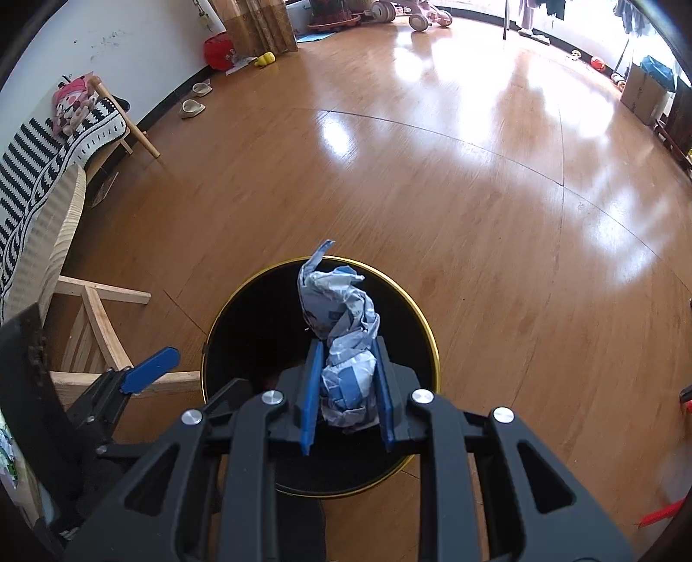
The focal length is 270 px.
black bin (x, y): (242,329)
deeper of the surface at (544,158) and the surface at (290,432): surface at (544,158)
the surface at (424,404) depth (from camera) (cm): 7.3
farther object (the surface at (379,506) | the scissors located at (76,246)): scissors not found
